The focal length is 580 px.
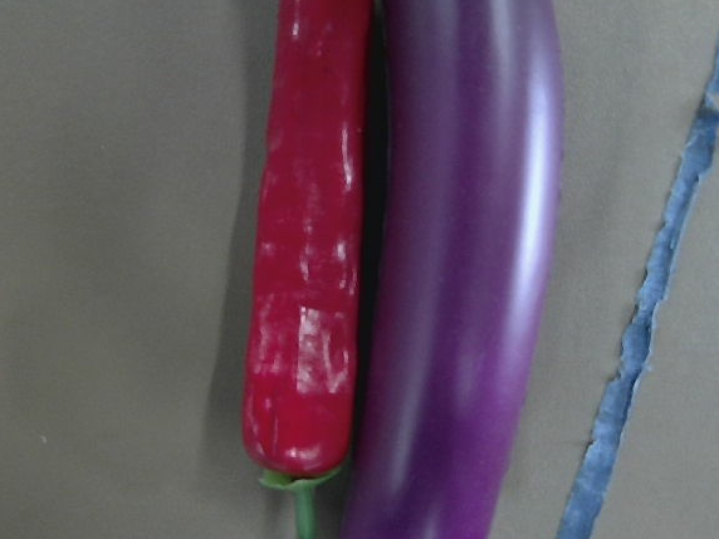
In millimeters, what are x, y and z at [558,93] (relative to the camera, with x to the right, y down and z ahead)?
(47, -42, 139)

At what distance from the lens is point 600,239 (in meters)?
0.170

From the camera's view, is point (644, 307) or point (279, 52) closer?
point (279, 52)

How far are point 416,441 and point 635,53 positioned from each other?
126 millimetres

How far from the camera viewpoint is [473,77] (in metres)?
0.134

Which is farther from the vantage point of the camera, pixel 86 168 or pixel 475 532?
pixel 86 168

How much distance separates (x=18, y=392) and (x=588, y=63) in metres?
0.192

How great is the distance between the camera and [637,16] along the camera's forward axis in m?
0.168

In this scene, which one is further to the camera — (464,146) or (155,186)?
(155,186)

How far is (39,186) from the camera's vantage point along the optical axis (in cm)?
17.1

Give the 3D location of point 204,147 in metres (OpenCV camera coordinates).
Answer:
(-0.045, -0.035, 0.170)

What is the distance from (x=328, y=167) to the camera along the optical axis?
147 mm

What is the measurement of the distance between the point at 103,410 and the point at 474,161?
0.127 m

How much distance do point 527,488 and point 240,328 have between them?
0.096 metres

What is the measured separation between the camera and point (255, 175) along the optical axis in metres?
0.170

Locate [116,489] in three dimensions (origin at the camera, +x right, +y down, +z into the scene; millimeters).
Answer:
(-72, 65, 172)

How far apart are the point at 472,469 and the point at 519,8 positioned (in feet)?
0.354

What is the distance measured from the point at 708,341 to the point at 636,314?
23 mm

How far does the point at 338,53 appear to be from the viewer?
5.72 inches

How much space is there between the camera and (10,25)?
0.170 metres

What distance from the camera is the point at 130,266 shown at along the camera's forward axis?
171mm
